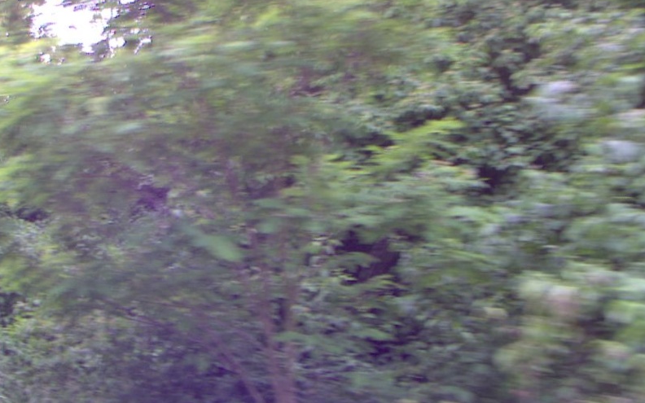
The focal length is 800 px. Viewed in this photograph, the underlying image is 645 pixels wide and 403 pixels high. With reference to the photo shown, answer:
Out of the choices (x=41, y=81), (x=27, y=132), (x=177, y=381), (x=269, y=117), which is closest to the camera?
(x=41, y=81)

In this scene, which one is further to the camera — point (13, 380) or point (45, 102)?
point (13, 380)

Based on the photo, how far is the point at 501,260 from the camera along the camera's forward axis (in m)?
5.00

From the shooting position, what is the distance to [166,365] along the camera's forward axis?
7058 millimetres

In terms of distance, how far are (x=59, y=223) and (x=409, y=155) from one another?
7.81 ft

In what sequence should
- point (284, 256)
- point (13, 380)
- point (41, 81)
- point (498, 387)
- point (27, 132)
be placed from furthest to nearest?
point (13, 380), point (498, 387), point (284, 256), point (27, 132), point (41, 81)

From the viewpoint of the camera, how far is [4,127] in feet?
13.4

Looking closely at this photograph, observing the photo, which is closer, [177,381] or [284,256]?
[284,256]

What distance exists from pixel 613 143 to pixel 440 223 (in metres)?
0.93

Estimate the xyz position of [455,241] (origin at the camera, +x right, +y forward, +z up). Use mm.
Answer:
(695, 4596, -221)

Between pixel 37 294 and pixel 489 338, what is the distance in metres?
3.21

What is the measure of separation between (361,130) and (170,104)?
32.3 inches

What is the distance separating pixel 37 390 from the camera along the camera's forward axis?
677 cm

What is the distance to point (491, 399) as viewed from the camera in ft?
18.0

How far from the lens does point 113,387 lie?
709cm

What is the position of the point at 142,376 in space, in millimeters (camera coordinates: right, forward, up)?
(-1407, 6152, -1317)

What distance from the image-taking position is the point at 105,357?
6379mm

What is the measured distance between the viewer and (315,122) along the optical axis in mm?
3671

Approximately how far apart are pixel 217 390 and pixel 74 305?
2.75 meters

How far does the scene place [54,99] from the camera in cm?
338

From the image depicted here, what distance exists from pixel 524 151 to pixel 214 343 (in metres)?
2.15

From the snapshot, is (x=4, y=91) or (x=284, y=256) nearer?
(x=4, y=91)

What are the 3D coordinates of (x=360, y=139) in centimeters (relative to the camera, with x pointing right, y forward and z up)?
(14, 364, 25)
